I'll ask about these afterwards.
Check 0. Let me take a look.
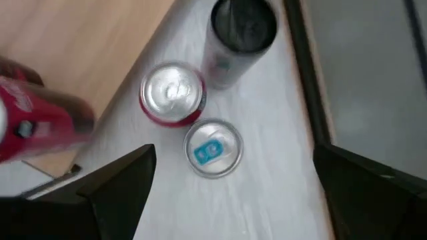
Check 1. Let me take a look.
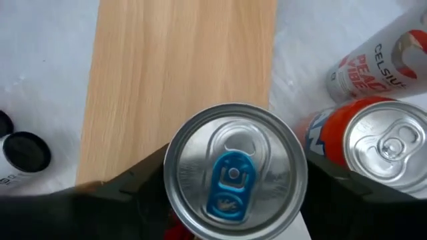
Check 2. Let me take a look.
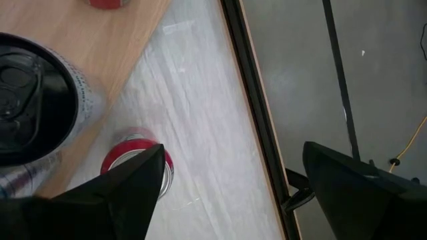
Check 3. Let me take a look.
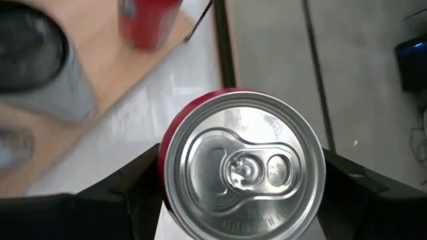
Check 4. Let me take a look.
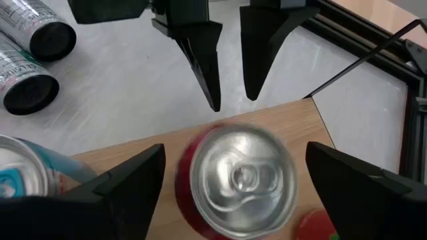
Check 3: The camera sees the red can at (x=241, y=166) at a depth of 3 inches.
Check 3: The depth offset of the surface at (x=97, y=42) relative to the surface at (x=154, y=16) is 2 inches.
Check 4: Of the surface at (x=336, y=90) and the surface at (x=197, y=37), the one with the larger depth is the surface at (x=336, y=90).
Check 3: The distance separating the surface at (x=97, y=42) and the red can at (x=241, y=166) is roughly 11 inches.
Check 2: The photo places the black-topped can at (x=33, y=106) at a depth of 4 inches.
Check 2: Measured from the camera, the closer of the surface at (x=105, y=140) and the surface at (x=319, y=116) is the surface at (x=105, y=140).
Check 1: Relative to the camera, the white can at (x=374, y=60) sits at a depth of 6 inches.
